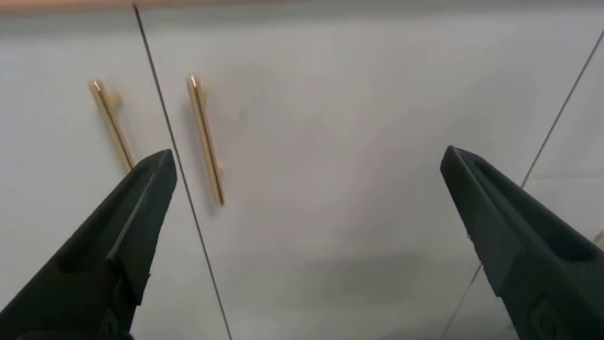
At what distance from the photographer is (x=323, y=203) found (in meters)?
0.420

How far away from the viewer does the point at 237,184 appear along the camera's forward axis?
1.258 feet

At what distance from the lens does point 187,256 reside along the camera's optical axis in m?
0.456

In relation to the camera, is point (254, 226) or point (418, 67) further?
point (254, 226)

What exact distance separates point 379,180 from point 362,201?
0.117 feet

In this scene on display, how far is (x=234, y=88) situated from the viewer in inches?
12.14

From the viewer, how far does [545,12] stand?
30.1cm

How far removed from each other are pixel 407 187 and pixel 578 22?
8.30 inches

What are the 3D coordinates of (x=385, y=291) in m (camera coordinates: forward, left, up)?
(0.573, -0.132, -0.195)

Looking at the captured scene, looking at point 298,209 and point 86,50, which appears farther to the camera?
point 298,209

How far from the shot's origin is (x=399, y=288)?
22.53 inches

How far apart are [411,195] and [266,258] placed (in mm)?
206

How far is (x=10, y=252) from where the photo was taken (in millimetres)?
403

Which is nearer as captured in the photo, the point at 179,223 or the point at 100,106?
the point at 100,106

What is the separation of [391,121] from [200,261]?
301 mm

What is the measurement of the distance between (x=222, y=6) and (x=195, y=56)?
0.046 meters

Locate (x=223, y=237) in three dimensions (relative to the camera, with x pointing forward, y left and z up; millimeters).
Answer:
(440, 99, -85)

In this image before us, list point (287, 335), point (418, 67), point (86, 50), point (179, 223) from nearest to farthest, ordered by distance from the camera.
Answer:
point (86, 50) < point (418, 67) < point (179, 223) < point (287, 335)

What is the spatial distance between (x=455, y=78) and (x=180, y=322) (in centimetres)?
53.0

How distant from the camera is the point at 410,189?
0.422m

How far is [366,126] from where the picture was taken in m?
0.353

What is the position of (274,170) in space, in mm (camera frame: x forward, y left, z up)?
(377, 29, -1)

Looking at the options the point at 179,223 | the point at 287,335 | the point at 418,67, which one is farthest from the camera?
the point at 287,335
